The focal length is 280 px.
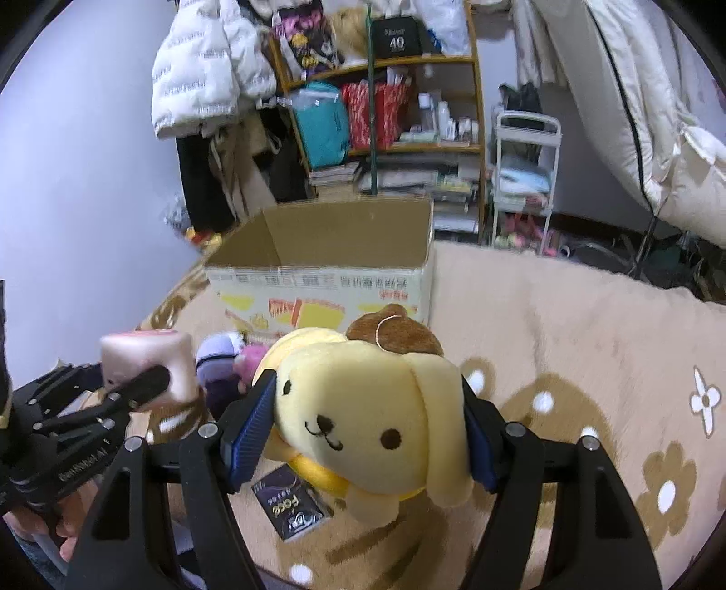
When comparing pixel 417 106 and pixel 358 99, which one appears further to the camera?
pixel 417 106

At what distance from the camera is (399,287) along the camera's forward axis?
0.766ft

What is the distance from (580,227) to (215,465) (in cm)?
147.9

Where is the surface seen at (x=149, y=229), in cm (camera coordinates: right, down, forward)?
(-96.1, -32.5, 96.7)

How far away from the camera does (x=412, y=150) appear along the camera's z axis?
3.002 feet

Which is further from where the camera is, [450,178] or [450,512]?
[450,178]

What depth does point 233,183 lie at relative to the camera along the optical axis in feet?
3.286

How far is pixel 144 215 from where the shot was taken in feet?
3.034

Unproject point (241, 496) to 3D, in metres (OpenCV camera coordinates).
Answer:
(-0.120, 0.194, 0.209)

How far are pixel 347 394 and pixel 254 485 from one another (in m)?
0.213

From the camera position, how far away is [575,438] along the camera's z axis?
0.182 m

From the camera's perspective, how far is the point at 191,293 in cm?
46.6

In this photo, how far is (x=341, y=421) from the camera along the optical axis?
8.3 centimetres

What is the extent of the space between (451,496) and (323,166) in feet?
3.632

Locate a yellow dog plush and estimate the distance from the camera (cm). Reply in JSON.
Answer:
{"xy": [377, 409], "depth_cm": 8.4}

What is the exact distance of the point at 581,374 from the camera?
0.226m

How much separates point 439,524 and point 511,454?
17.8cm

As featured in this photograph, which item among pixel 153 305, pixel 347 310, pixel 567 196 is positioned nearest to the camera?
pixel 347 310

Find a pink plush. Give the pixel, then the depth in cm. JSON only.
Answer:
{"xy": [250, 358], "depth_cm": 25.9}

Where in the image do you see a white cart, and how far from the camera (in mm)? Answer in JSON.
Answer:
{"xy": [522, 173], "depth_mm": 713}

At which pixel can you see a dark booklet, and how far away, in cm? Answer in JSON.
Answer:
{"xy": [290, 503], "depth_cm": 19.6}

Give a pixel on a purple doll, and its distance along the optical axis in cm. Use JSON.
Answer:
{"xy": [217, 362], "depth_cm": 27.1}
